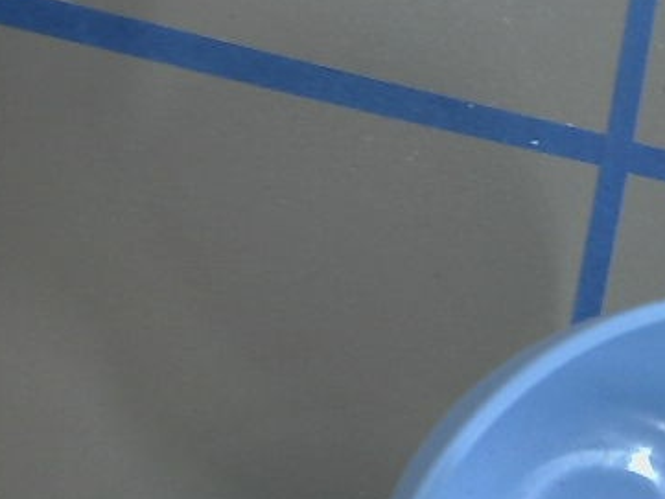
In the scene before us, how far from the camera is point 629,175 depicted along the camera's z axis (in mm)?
276

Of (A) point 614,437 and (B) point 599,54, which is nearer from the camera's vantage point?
(A) point 614,437

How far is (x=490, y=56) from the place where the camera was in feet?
0.855

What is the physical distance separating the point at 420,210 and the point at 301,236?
0.124 feet

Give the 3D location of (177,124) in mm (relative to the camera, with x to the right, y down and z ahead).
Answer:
(-43, -35, 236)

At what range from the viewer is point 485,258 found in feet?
0.868

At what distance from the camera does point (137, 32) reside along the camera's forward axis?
0.231 meters

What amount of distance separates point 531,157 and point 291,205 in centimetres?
7.8

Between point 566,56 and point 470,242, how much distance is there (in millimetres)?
66

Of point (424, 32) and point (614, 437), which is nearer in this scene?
point (614, 437)

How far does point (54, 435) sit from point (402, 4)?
158mm

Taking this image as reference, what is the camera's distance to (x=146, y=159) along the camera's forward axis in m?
0.234

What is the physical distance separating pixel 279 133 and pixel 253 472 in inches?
3.85

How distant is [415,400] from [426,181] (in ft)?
0.217

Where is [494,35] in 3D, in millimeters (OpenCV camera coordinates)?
(49, -65, 261)

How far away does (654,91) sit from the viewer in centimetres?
27.7

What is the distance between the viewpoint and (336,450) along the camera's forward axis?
255 millimetres

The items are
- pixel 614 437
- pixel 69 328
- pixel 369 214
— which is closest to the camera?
pixel 614 437

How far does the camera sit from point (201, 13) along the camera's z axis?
0.236 meters

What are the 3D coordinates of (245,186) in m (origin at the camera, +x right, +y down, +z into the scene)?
(-0.025, -0.018, 0.242)

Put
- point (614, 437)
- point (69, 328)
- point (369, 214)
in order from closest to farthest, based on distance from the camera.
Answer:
point (614, 437), point (69, 328), point (369, 214)

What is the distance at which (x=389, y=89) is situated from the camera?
0.828 feet

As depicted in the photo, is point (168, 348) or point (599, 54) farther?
point (599, 54)
